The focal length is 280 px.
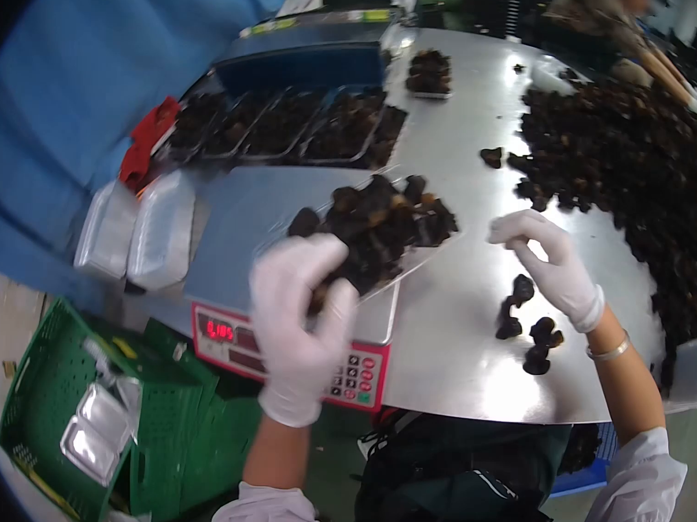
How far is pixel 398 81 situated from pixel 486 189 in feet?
1.255

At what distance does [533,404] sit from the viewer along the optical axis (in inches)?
11.84

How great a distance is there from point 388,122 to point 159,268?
53.8cm

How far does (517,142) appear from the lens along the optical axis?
0.463 m

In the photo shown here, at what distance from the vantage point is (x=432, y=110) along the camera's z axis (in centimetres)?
54.9

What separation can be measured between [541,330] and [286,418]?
359 millimetres

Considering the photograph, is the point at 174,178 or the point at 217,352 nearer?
the point at 217,352

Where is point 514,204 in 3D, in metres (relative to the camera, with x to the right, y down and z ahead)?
(0.283, -0.098, 0.419)

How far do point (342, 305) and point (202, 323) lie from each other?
11.57 inches

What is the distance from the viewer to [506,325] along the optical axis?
352mm

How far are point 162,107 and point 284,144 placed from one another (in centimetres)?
64.3

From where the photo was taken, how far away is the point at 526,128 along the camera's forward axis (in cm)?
47.3

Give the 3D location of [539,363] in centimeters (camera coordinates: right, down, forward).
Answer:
(27.1, 15.0, 31.9)

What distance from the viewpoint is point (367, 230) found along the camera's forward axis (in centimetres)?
28.4

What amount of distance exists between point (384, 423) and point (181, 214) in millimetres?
648

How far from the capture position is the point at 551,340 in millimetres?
325

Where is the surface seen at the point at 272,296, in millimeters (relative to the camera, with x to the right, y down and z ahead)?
(-53, 24, 190)

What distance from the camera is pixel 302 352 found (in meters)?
0.191

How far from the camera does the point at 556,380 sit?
30.2 cm
